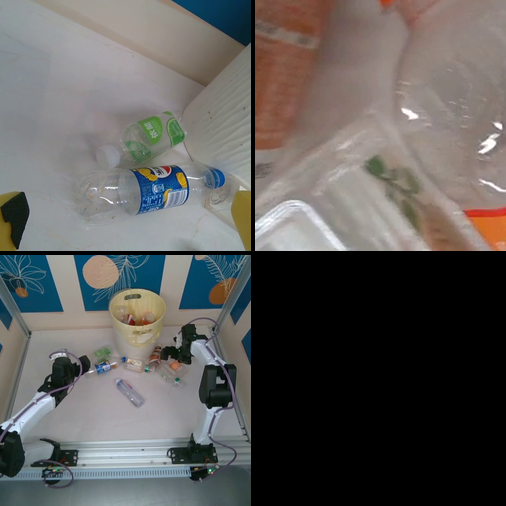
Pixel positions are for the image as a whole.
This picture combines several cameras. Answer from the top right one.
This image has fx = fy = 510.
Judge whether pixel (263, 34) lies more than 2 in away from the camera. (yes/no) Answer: Yes.
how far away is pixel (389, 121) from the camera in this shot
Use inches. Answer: 6.8 in.
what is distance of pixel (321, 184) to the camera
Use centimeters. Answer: 18.6 cm.
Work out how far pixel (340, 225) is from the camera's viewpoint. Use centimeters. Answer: 18.7 cm.
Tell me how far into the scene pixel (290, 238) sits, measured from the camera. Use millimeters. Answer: 195 mm.
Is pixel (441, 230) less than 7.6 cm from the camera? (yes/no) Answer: No.
